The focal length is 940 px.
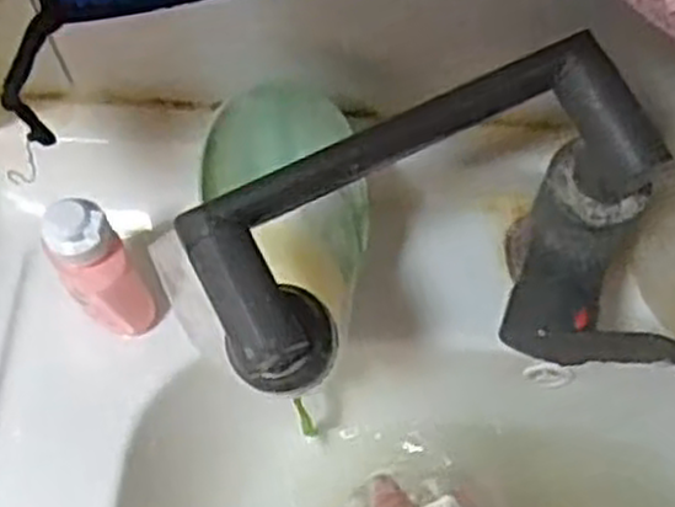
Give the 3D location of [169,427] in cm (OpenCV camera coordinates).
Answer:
(-9.6, 9.9, 53.3)

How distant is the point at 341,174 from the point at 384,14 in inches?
5.29

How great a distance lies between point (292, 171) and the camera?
374 millimetres

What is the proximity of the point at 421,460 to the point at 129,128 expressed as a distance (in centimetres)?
27.5

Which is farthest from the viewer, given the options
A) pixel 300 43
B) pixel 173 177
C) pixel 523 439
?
pixel 523 439

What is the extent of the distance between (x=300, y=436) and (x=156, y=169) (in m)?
0.191

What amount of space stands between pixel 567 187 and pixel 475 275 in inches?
4.93

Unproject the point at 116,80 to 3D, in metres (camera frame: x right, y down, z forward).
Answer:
(-0.123, -0.096, 0.519)

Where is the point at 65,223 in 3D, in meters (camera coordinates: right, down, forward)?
(-0.126, -0.014, 0.435)

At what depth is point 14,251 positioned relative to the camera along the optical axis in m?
0.526

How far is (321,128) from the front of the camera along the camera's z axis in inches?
19.07

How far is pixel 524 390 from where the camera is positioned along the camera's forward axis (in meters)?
0.601

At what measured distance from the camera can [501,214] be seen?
21.67 inches

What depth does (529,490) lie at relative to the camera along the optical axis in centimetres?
59.3

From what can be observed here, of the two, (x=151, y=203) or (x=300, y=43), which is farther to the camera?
(x=151, y=203)

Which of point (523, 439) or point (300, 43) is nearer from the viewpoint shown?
point (300, 43)

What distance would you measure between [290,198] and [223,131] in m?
0.115

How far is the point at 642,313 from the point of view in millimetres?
528

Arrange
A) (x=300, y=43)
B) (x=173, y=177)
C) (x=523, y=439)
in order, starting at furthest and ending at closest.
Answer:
(x=523, y=439) → (x=173, y=177) → (x=300, y=43)

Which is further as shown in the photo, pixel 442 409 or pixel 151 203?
pixel 442 409

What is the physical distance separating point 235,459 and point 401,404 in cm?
11.5

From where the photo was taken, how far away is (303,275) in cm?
47.3

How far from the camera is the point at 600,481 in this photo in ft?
1.905
